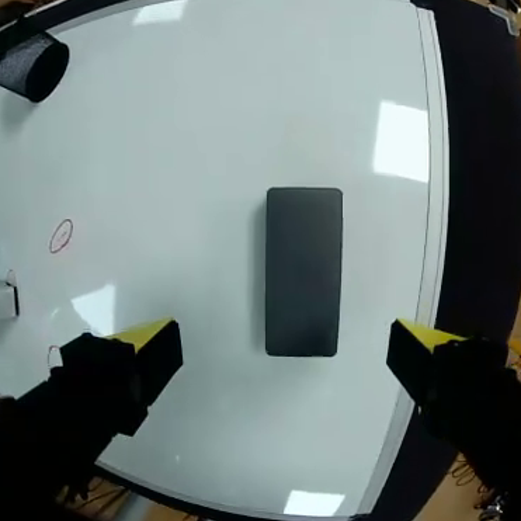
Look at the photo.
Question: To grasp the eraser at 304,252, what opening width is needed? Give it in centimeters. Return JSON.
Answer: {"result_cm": 4.7}

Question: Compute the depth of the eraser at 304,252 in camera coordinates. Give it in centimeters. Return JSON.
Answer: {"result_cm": 18.2}

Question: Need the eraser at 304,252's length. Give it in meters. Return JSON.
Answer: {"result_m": 0.109}

